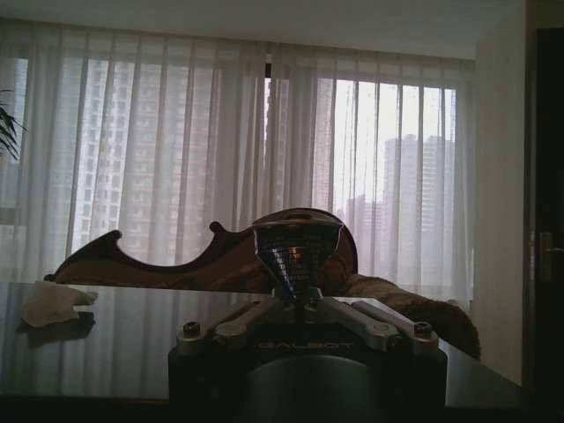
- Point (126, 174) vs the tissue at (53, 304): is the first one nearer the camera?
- no
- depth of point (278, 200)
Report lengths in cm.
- 254.2 cm
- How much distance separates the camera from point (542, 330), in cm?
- 157.9 cm
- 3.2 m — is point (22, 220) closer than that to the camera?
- yes
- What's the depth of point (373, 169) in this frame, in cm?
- 259.9 cm
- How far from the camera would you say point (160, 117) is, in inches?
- 98.3 in
